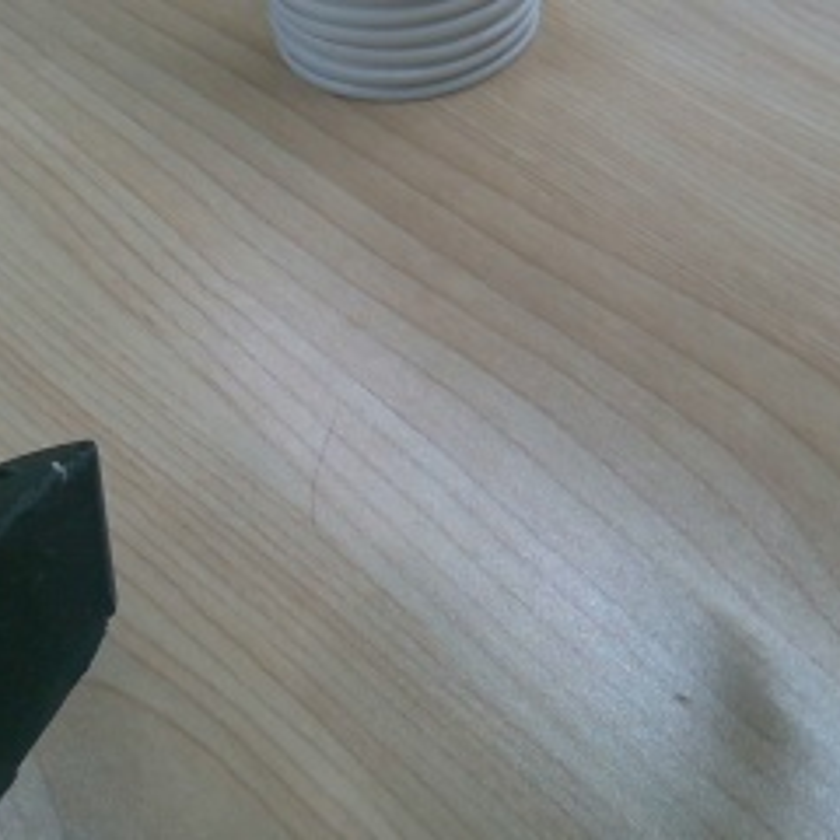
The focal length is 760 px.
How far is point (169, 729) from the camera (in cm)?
11.8
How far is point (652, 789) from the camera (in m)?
0.108
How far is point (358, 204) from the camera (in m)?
0.172
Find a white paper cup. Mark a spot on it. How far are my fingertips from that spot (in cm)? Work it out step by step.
Where the fingertips would meet: at (474, 477), depth ≈ 11.2 cm
White paper cup: at (386, 50), depth ≈ 17.6 cm
Forward = object depth − fingertip depth = 17.6 − 11.2 = 6.4 cm
Right of the fingertips ≈ -1.5 cm
Down from the fingertips ≈ -9.5 cm
Distance = √(forward² + right² + down²) = √(6.4² + (-1.5)² + (-9.5)²) = 11.6 cm
